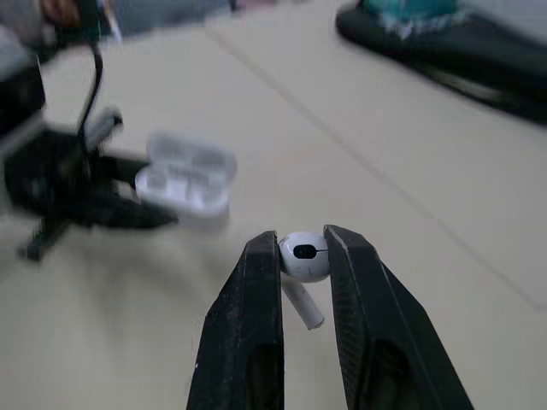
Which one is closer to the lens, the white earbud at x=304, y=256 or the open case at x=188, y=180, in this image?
Between the open case at x=188, y=180 and the white earbud at x=304, y=256, the nearer to the camera turns out to be the white earbud.
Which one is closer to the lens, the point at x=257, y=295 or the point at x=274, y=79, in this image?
Between the point at x=274, y=79 and the point at x=257, y=295, the nearer to the camera turns out to be the point at x=257, y=295.
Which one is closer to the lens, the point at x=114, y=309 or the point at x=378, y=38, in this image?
Between the point at x=378, y=38 and the point at x=114, y=309, the nearer to the camera turns out to be the point at x=114, y=309.
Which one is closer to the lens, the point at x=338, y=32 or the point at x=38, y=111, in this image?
Between the point at x=38, y=111 and the point at x=338, y=32, the nearer to the camera turns out to be the point at x=38, y=111.
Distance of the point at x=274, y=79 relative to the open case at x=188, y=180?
A straight line from the open case at x=188, y=180 to the point at x=274, y=79 would be 31.6 cm long.
